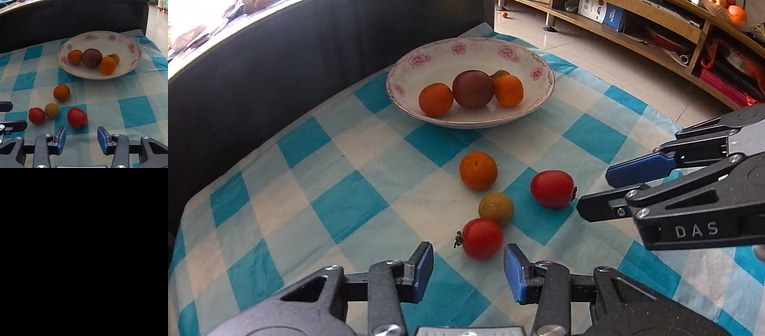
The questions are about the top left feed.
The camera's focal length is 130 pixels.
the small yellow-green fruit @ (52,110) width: 0.03 m
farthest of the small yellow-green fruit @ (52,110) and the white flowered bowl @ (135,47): the white flowered bowl
